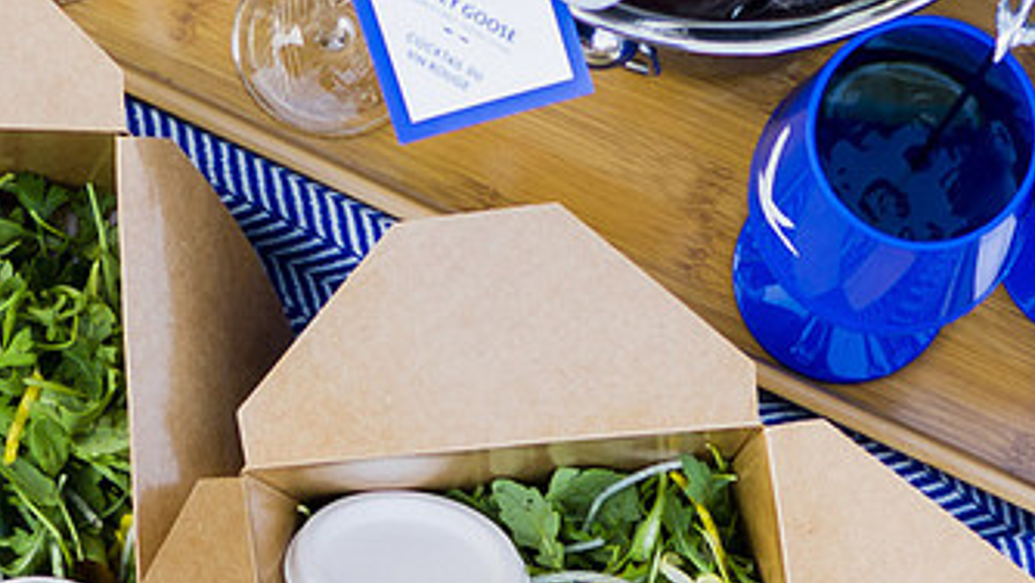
### Distance of the blue plastic cup at column 887, row 200 from the lens?
A) 0.852 metres
B) 0.480 metres
A)

### how far away is the spot at pixel column 51, row 404 from the camera in this shot
A) 0.895 metres
B) 1.764 metres
A)

### what is distance of the spot at pixel column 60, row 91 to the camera
A) 1.432 metres
B) 0.296 metres
C) 0.847 metres
D) 0.501 metres
C)

